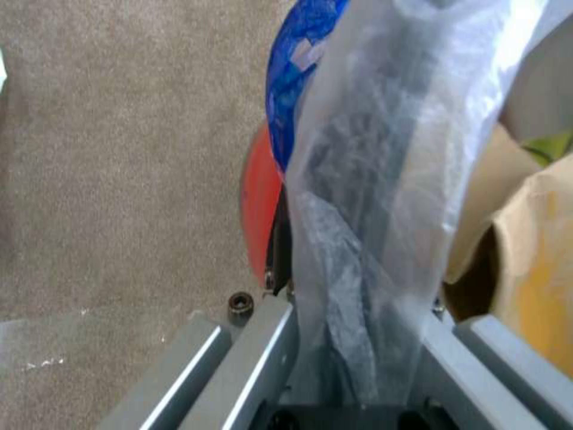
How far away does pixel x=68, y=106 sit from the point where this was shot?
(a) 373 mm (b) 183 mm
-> (a)
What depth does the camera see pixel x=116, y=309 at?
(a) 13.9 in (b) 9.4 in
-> (a)
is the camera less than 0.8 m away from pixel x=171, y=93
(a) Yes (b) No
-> (a)
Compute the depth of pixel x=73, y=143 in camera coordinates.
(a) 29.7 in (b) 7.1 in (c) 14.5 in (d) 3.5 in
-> (c)
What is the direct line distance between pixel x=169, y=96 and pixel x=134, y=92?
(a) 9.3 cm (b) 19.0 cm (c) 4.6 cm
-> (c)
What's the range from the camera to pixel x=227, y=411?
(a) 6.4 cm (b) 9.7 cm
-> (a)
